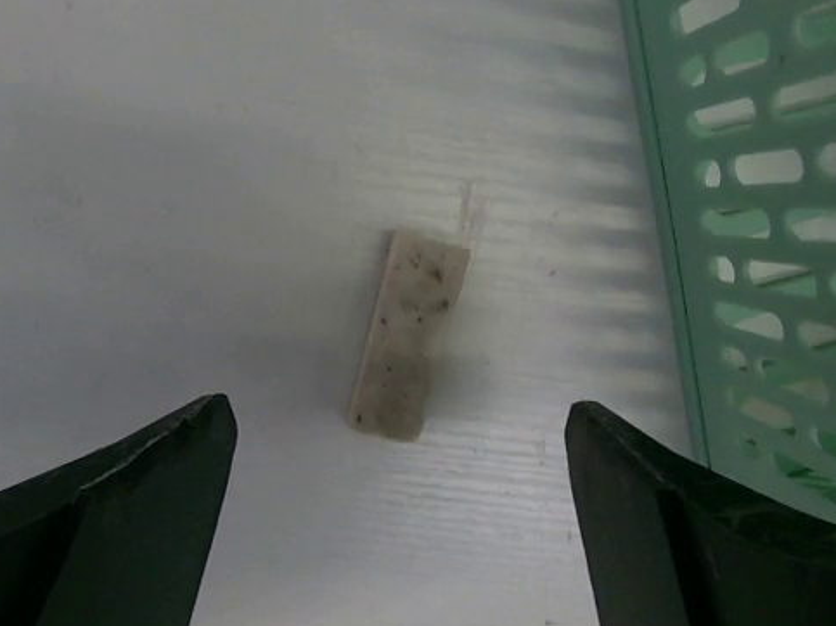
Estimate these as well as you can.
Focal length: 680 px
Prompt: Approach-axis distance from fingertips to the small white speckled block at (424,270), please. Measure in cm. Round it.
Response: 4

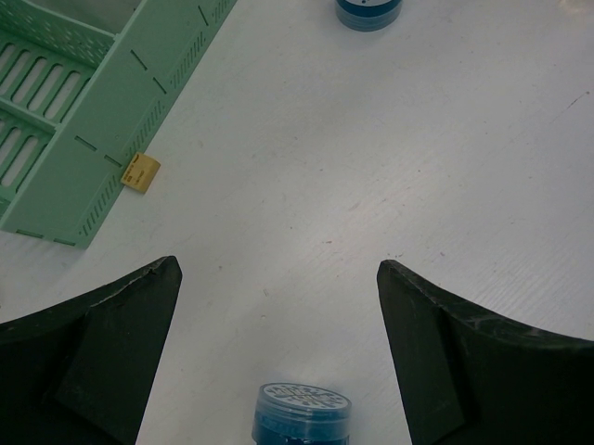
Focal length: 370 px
Prompt: Approach-axis distance from fingertips to the blue jar at (359,14), please. Measure in cm. Round it.
Response: 27

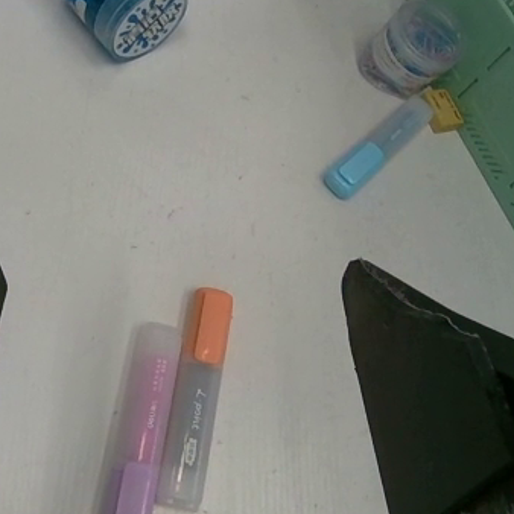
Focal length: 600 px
Prompt: Approach-axis distance from fingertips to the orange highlighter at (212,312), please. Measure in cm. Round it.
Response: 9

